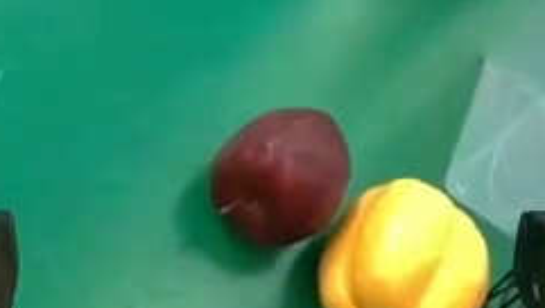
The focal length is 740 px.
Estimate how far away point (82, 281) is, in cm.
35.2
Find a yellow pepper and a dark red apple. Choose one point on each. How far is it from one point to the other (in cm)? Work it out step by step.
Yellow pepper: at (405, 270), depth ~ 33.6 cm
Dark red apple: at (283, 175), depth ~ 34.7 cm
Offset across the image ~ 7.0 cm
Depth offset = 34.7 - 33.6 = 1.1 cm
Straight-line distance = sqrt(offset across the image**2 + depth offset**2) = sqrt(7.0**2 + 1.1**2) = 7.1 cm
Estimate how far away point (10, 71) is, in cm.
39.3
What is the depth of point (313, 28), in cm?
48.8
